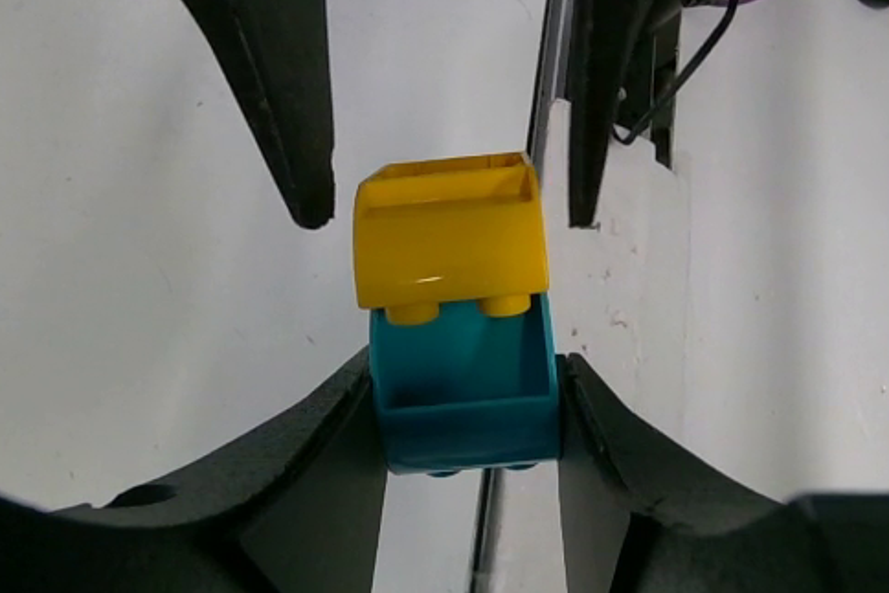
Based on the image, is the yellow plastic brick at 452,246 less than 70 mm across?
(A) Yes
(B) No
A
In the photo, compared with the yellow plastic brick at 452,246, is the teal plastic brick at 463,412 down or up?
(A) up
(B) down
B
